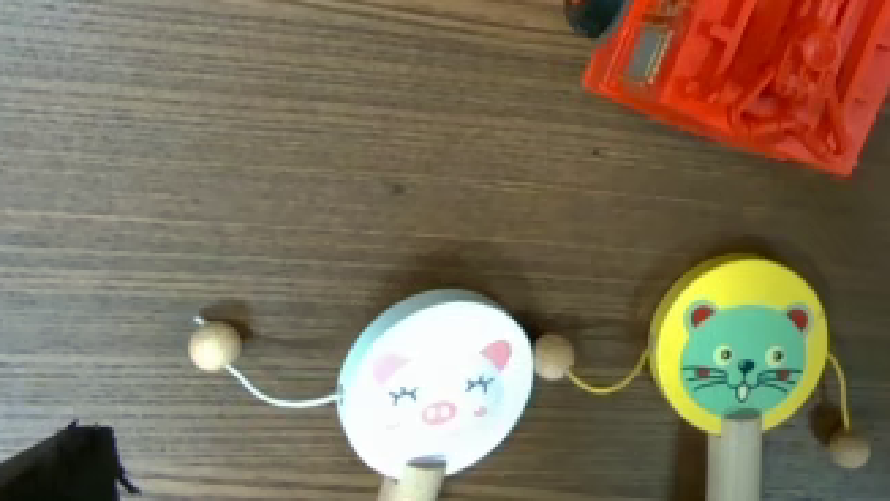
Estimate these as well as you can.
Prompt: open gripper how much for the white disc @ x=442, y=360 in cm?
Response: 4.8 centimeters

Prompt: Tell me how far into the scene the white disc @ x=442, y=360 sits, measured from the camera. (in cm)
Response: 21.3 centimeters

